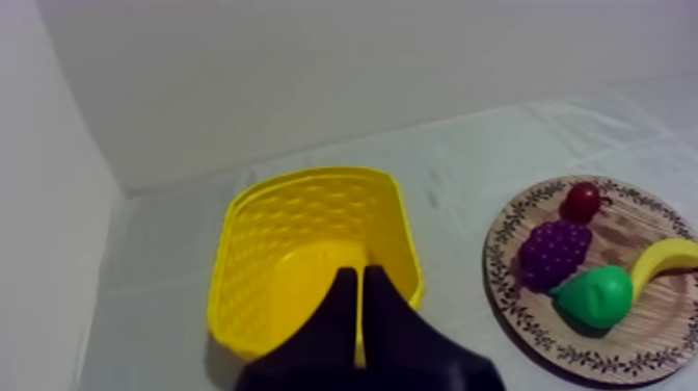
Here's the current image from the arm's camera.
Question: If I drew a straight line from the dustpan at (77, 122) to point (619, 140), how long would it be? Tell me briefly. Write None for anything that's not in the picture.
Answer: None

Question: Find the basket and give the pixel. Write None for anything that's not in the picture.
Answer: (261, 239)

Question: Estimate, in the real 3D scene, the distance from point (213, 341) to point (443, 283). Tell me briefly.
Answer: 11.1 inches

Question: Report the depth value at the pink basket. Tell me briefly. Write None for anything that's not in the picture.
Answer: None

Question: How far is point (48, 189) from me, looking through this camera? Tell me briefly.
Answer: About 17.7 inches.

